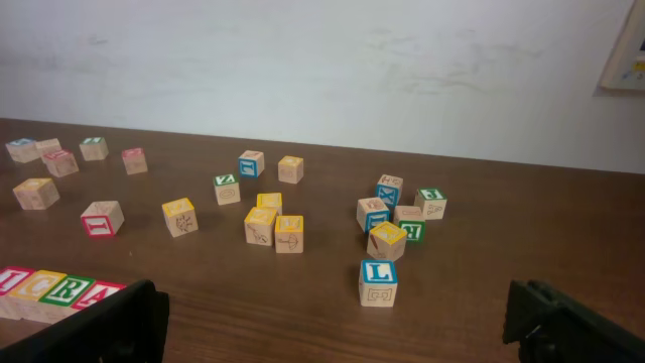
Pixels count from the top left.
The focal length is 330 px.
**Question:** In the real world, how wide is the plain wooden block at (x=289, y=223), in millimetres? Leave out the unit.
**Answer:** 30

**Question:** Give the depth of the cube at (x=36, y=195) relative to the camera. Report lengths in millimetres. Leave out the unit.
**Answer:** 419

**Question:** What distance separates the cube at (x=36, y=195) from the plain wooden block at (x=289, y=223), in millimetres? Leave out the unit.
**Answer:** 338

